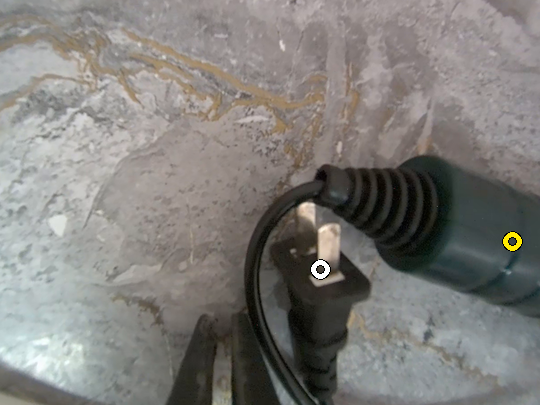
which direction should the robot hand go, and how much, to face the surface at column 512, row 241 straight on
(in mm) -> Right: 77 mm, up: 33 mm
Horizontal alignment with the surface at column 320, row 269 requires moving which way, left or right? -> Right
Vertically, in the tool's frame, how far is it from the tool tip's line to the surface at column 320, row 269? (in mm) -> Up: 22 mm
